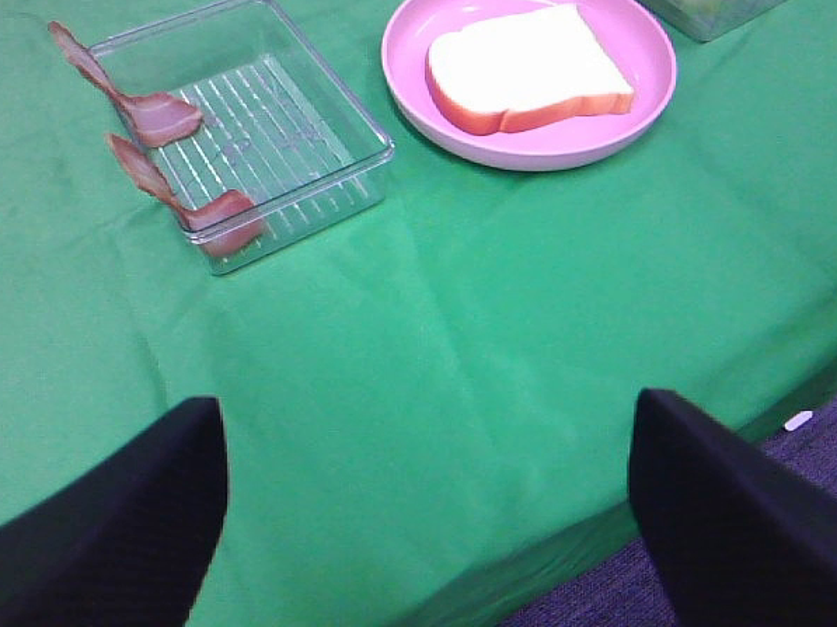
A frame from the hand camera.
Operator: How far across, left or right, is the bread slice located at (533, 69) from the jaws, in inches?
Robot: Right by 3.2 in.
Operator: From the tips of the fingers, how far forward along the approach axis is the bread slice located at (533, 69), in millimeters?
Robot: 406 mm.
